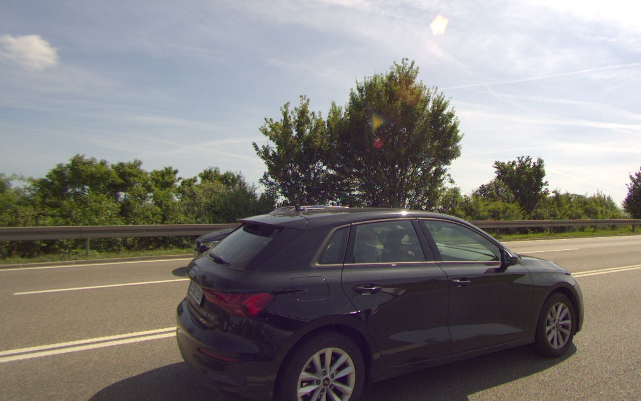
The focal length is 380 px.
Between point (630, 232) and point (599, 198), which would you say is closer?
point (630, 232)

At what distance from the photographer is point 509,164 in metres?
24.4

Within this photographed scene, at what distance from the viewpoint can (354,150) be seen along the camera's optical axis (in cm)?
1755

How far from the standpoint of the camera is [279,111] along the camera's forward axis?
15867 millimetres

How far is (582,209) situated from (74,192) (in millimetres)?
28134

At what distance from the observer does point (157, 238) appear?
2.30 meters

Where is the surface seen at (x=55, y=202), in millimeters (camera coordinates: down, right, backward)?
(45, -8445, -12784)

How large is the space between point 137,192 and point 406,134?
11.7 meters

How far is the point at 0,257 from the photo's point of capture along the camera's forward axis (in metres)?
9.51

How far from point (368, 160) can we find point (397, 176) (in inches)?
68.3

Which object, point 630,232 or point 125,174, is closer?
point 125,174

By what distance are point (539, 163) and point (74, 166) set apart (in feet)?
80.5

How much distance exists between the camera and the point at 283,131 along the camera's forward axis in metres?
15.6

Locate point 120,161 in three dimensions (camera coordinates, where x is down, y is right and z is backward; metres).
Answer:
(-1.38, -7.26, -14.42)

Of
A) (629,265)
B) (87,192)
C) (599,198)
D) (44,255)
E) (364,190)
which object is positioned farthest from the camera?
(599,198)

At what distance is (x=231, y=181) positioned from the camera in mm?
15911

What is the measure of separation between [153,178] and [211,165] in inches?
89.3

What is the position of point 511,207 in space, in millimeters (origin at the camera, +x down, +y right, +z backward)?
(367, 11071, -21597)

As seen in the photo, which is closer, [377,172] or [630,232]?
[377,172]

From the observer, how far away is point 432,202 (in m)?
19.5

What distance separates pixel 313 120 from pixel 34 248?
404 inches

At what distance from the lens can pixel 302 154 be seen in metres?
15.7

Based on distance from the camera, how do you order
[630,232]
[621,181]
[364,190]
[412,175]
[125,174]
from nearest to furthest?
[125,174]
[364,190]
[412,175]
[630,232]
[621,181]
